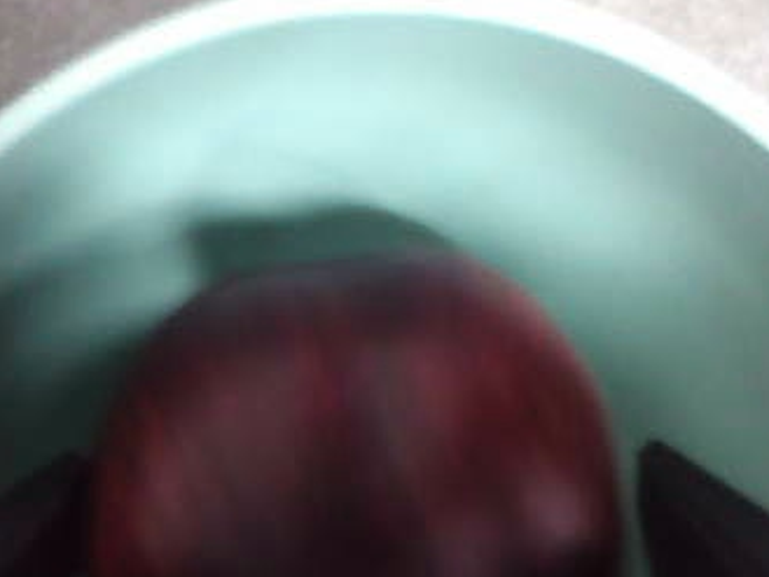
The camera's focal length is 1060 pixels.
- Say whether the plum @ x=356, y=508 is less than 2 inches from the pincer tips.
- yes
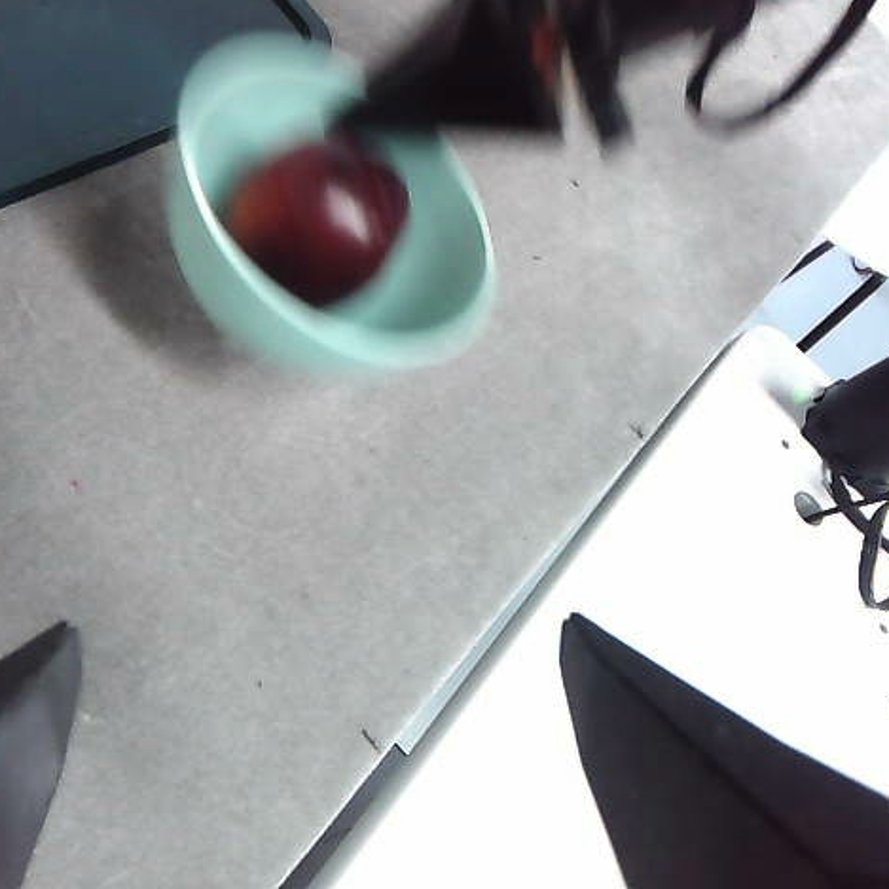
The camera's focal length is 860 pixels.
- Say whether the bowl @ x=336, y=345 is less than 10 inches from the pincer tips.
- yes
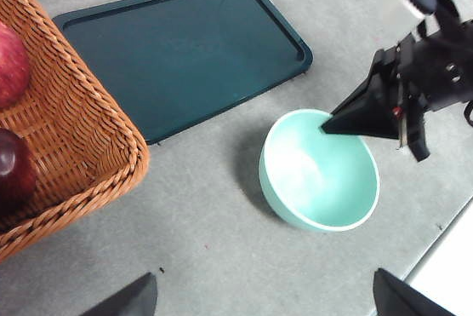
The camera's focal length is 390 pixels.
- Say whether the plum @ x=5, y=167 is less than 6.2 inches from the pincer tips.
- no
